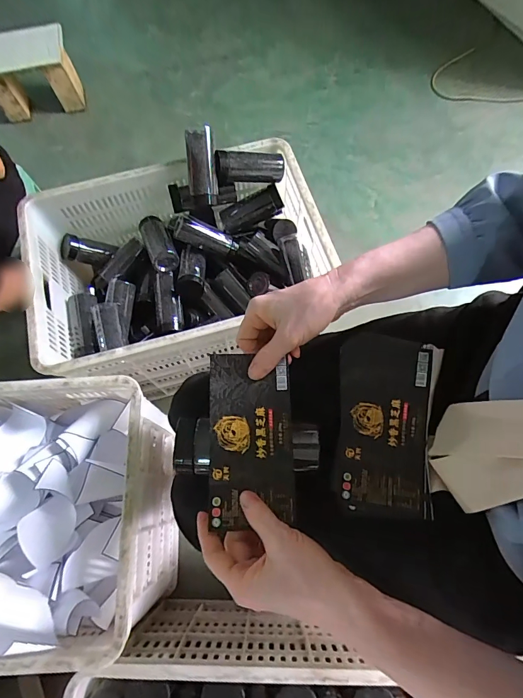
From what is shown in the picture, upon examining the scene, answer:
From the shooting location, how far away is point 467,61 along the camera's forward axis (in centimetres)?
149.4

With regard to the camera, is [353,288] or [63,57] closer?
[353,288]

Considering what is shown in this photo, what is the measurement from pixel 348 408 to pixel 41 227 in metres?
0.793

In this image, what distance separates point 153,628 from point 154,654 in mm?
115

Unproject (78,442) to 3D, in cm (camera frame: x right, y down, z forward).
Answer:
(-33.3, 17.0, 69.0)

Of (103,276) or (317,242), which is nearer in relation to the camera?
(317,242)

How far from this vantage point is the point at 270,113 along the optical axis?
1.355m

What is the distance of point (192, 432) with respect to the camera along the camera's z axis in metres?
0.427

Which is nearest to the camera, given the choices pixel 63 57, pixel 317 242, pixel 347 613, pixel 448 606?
pixel 347 613

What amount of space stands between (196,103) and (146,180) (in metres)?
0.719

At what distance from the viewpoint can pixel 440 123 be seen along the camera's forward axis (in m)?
1.331

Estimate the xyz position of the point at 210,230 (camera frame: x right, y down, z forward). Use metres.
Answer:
(-0.124, -0.285, 0.915)

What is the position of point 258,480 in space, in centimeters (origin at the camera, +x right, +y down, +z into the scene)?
(-0.3, 13.2, 37.9)

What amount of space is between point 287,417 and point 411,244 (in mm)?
216

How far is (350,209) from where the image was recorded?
121.0cm

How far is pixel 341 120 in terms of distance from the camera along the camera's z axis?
4.484 ft

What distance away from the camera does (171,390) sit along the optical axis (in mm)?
993

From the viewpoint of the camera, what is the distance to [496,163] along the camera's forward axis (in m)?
1.262

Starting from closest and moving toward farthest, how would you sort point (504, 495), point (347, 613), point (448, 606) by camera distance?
point (347, 613) → point (504, 495) → point (448, 606)

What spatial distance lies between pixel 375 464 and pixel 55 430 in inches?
25.71

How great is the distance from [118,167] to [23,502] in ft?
3.582

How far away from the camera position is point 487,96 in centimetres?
142.1

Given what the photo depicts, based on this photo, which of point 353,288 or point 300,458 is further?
point 300,458
